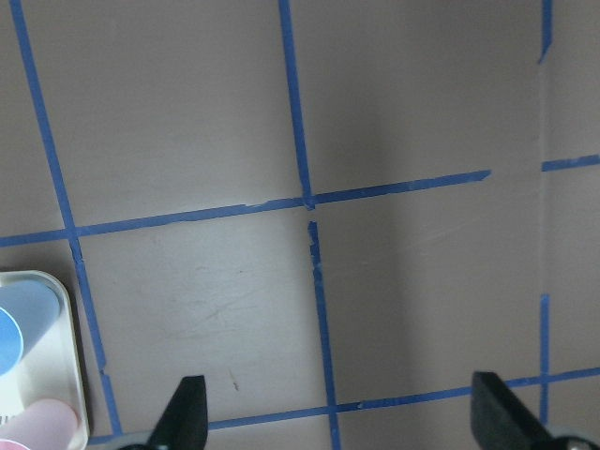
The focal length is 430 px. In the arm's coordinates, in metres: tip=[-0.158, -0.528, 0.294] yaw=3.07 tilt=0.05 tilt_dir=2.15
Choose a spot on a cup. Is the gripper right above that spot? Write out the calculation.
Cup: at (30, 308)
Going straight down, the gripper lands at: (308, 239)
Offset right in the picture: about -0.254 m
Offset up in the picture: about -0.047 m
Picture right, in the arm's axes = (cos(yaw), sin(yaw)) = (cos(3.07), sin(3.07)) = (-0.997, 0.072)
Picture up, in the arm's axes = (-sin(yaw), cos(yaw)) = (-0.072, -0.997)
Move = offset right * picture right + offset up * picture up = -0.254 * (-0.997, 0.072) + (-0.047) * (-0.072, -0.997) = (0.257, 0.029) m
Target = tip + move = (-0.158, -0.528) + (0.257, 0.029) = (0.099, -0.499) m
Length of the move = sqrt(0.257^2 + 0.029^2) = 0.259 m
Lined up (within 0.02 m)? 0.259 >= 0.02, so no
